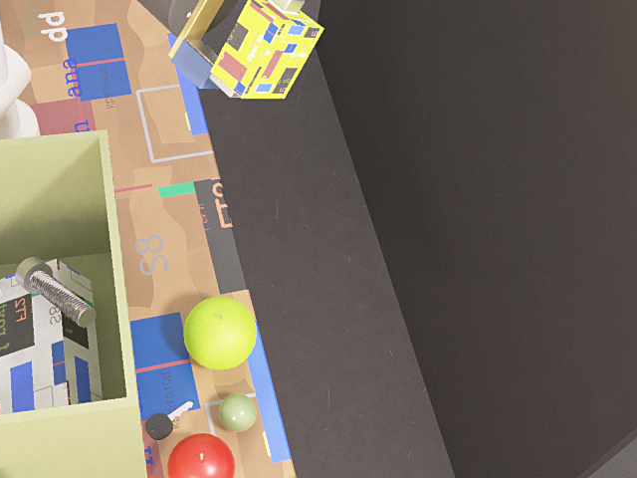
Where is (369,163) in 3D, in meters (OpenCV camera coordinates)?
(0.091, -0.134, 1.842)

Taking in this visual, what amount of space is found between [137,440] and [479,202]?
655mm

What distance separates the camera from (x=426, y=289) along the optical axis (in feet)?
5.426

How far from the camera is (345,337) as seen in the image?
1.779 m

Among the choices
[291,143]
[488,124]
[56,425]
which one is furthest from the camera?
[291,143]

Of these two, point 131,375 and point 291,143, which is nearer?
point 131,375

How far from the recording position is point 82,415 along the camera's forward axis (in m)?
0.797

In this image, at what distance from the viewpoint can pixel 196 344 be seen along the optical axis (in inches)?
39.69

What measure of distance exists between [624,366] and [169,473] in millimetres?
472

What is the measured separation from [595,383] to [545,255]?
15.9 centimetres

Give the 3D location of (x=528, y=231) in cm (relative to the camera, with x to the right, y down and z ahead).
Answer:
(24.9, -0.9, 123.7)

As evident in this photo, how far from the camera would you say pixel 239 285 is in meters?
1.103

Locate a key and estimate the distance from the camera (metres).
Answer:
(164,422), 1.018 metres

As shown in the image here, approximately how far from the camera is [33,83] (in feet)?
3.932

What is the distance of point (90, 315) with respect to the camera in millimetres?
912

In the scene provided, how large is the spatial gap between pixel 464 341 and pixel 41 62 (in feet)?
2.359

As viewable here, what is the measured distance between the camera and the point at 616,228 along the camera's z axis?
1032 millimetres

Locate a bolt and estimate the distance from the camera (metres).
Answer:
(53, 291), 0.934 metres

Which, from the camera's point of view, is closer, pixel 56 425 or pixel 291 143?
pixel 56 425
